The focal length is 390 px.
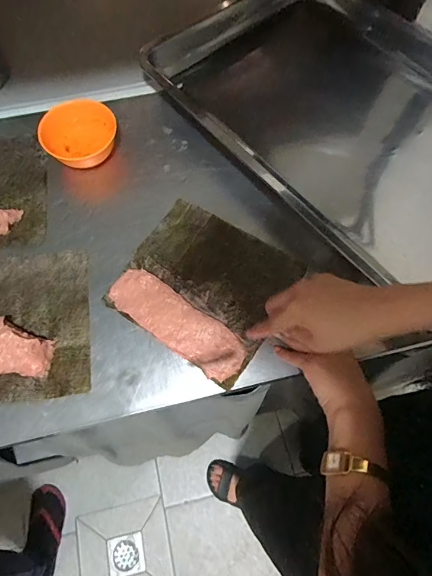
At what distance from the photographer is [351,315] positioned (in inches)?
13.33

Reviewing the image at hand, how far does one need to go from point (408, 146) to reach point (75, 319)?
54.0 centimetres

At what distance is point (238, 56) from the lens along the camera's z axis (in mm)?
668

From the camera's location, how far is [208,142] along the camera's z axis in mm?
591

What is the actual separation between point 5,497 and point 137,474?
1.187 ft

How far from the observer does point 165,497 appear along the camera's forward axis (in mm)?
1156

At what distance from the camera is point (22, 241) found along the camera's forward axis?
51.9 cm

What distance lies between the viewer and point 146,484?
117.0 cm

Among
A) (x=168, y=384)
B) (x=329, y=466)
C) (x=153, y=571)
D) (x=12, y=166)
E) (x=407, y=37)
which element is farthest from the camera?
(x=153, y=571)

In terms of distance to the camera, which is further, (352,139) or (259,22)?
(259,22)

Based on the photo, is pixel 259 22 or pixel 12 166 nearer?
pixel 12 166

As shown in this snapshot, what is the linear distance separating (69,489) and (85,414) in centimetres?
87.4

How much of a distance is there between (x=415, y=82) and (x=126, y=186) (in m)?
0.50

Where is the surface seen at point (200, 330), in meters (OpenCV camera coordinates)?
(-0.018, 0.051, 0.467)

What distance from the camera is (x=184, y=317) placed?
0.47 meters

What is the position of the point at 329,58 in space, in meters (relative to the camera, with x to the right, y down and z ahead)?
(0.195, -0.393, 0.662)

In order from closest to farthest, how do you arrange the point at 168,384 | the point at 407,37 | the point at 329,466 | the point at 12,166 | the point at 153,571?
the point at 329,466
the point at 168,384
the point at 12,166
the point at 407,37
the point at 153,571

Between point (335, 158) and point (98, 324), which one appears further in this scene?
point (335, 158)

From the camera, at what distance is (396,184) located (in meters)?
0.56

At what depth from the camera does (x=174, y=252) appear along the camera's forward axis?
52.0cm

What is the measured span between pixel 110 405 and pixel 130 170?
33.6cm

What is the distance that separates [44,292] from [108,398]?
0.532ft

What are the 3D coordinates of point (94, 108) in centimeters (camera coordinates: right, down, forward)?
(-18.0, -26.4, 57.0)
